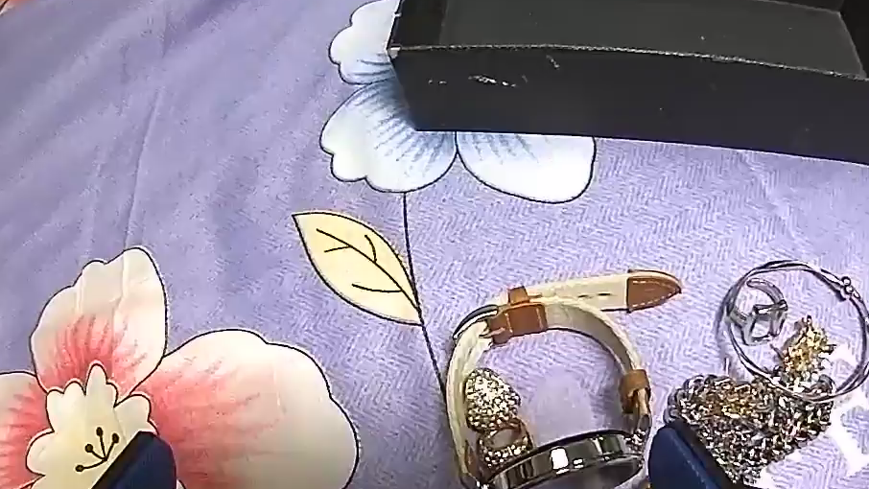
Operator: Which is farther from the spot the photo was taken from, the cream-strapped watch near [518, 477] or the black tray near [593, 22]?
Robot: The black tray.
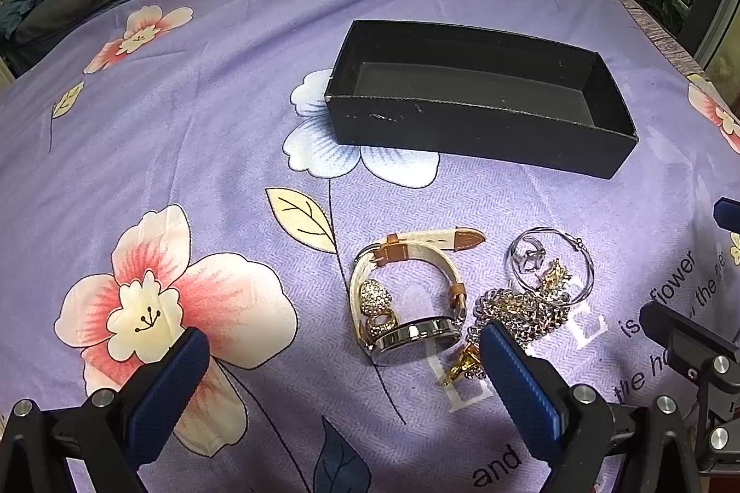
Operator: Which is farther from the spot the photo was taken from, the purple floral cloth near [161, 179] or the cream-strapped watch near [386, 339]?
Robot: The purple floral cloth.
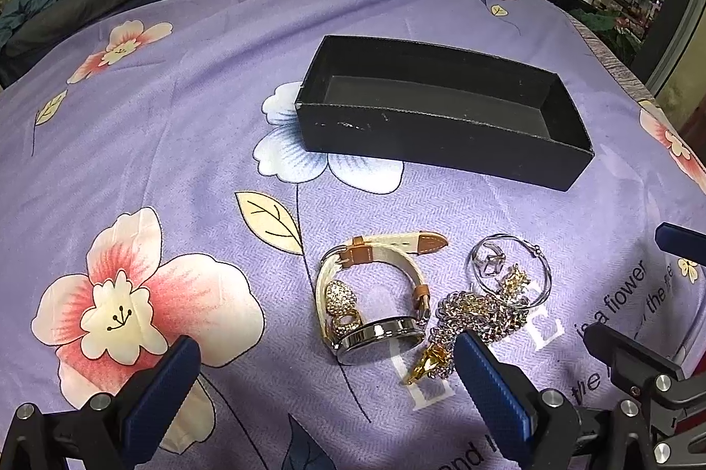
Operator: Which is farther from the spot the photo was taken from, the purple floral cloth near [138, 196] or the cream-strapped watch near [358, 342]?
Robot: The purple floral cloth.
